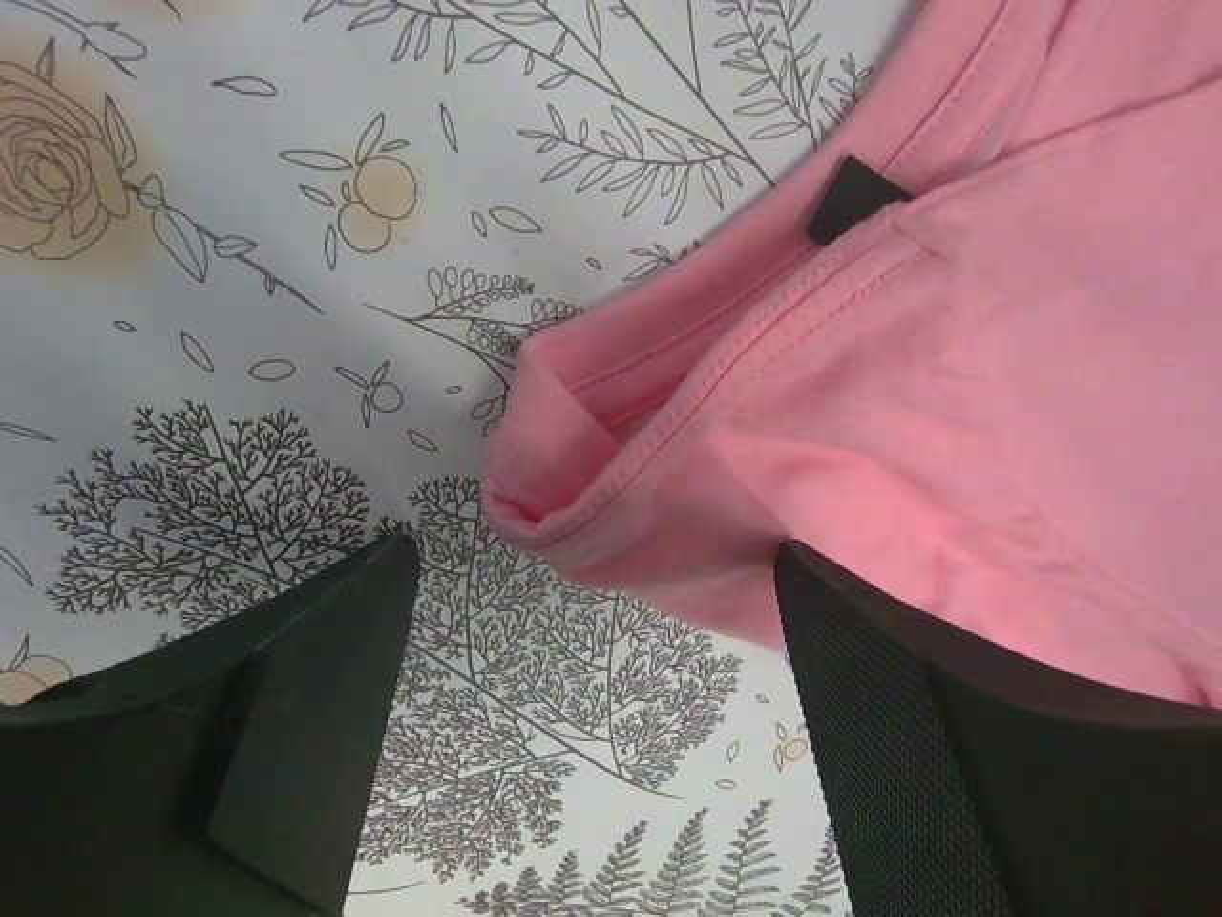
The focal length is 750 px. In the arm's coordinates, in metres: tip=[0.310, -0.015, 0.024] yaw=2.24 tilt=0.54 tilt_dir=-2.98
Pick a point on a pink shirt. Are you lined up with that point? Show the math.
Pink shirt: pixel (965, 396)
Going straight down, the gripper lands at: (589, 555)
Gap right in the image ~ 0.082 m
Gap up in the image ~ 0.027 m
Image right, in the arm's axes = (cos(yaw), sin(yaw)) = (cos(2.24), sin(2.24)) = (-0.620, 0.784)
Image up, in the arm's axes = (-sin(yaw), cos(yaw)) = (-0.784, -0.620)
Move = gap right * image right + gap up * image up = 0.082 * (-0.620, 0.784) + 0.027 * (-0.784, -0.620) = (-0.072, 0.048) m
New position = tip + move = (0.310, -0.015) + (-0.072, 0.048) = (0.238, 0.033) m
Distance to move = sqrt((-0.072)**2 + 0.048**2) = 0.087 m
Lined up (within 0.02 m)? 0.087 >= 0.02, so no
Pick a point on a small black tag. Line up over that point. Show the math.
Small black tag: pixel (860, 191)
Going straight down, the gripper lands at: (589, 555)
Gap right in the image ~ 0.052 m
Gap up in the image ~ 0.067 m
Image right, in the arm's axes = (cos(yaw), sin(yaw)) = (cos(2.24), sin(2.24)) = (-0.620, 0.784)
Image up, in the arm's axes = (-sin(yaw), cos(yaw)) = (-0.784, -0.620)
Move = gap right * image right + gap up * image up = 0.052 * (-0.620, 0.784) + 0.067 * (-0.784, -0.620) = (-0.085, -0.001) m
New position = tip + move = (0.310, -0.015) + (-0.085, -0.001) = (0.225, -0.016) m
Distance to move = sqrt((-0.085)**2 + (-0.001)**2) = 0.085 m
Lined up to begin with (within 0.02 m)? 0.085 >= 0.02, so no
